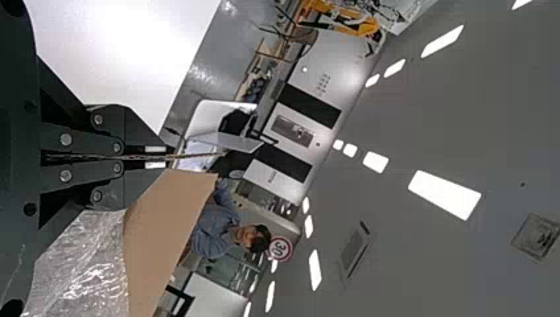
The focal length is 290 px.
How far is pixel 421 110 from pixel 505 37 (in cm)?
139.4

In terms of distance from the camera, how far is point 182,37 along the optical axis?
467mm

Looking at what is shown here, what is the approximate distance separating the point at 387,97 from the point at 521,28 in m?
3.41

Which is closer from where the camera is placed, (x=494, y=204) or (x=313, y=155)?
(x=494, y=204)

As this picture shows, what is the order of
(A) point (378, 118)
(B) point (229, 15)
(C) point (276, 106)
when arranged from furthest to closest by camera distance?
(C) point (276, 106) → (A) point (378, 118) → (B) point (229, 15)

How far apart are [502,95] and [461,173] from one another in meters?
0.84

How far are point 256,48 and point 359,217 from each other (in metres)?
3.17

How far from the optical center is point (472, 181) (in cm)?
258.5

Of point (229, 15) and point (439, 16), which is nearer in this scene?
point (229, 15)

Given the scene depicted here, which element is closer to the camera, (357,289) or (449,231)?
(449,231)

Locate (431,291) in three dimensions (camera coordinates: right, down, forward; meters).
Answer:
(1.291, 1.152, 2.430)

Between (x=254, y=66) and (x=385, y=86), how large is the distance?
387.7cm

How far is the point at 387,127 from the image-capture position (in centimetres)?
545.2

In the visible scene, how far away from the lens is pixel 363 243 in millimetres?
4079

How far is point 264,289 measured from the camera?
9096 mm

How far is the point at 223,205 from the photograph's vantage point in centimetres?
201.2

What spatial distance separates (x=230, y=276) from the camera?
10.11m

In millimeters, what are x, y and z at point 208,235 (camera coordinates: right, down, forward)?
(-470, 510, 1848)

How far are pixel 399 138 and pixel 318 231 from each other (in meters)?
2.90

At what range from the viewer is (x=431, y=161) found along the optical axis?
11.160ft

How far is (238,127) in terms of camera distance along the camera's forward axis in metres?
1.53

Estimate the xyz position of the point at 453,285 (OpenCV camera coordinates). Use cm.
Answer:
(136.1, 101.6, 222.8)

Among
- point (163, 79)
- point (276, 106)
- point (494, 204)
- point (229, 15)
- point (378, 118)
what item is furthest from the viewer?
point (276, 106)
